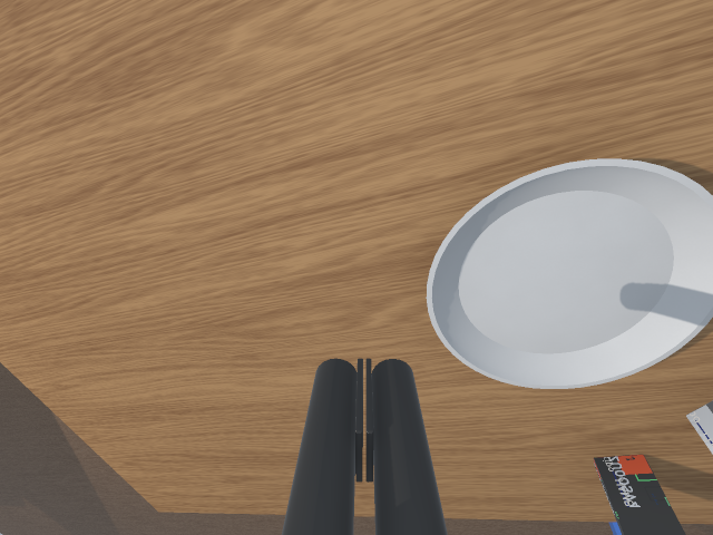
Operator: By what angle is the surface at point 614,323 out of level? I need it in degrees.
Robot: 0°
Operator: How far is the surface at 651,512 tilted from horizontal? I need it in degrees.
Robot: 90°
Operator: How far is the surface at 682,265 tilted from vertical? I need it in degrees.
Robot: 56°
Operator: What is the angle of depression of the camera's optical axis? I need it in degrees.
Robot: 57°
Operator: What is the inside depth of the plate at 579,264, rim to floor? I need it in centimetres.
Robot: 1.2 cm
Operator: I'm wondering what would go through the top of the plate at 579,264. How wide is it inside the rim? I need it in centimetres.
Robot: 13.4 cm
